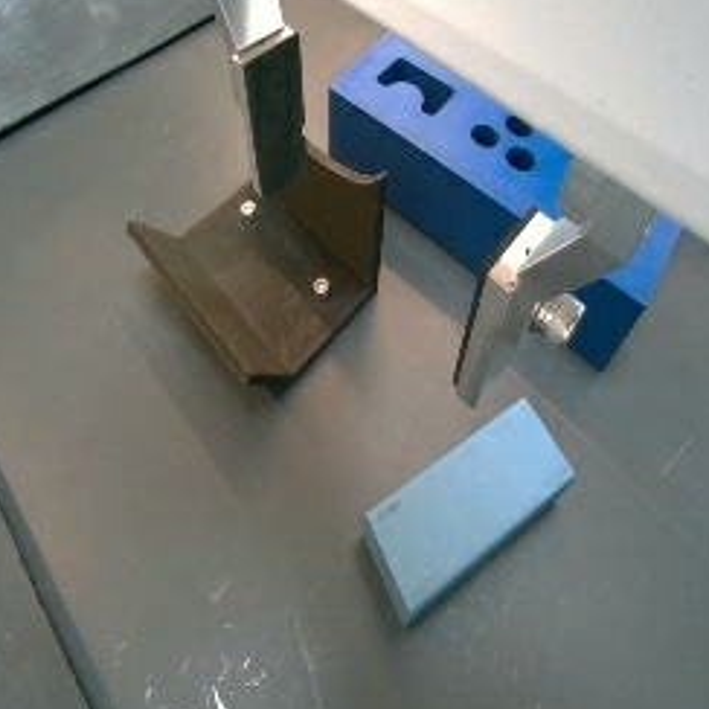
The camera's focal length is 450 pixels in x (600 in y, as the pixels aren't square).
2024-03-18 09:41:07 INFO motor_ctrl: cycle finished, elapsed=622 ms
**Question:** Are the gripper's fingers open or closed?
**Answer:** They are open.

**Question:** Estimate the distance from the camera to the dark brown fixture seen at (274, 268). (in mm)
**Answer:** 302 mm

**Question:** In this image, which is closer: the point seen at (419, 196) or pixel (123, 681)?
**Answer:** Pixel (123, 681)

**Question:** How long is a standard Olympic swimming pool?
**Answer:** A standard Olympic swimming pool is 50 metres long.

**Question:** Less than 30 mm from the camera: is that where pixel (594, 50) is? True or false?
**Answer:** False

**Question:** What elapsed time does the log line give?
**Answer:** The elapsed time is 622 ms.

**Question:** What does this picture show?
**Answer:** It shows a robot gripper above a grey surface with a light blue block, a dark brown fixture and a larger blue block with holes.

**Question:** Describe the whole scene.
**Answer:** Two metal gripper fingers reach in from the top over a scuffed grey surface. Below them are a dark brown fixture with raised sides and two screws, and a plain light blue block. A darker blue block with cut-out holes sits behind, partly hidden by the gripper.

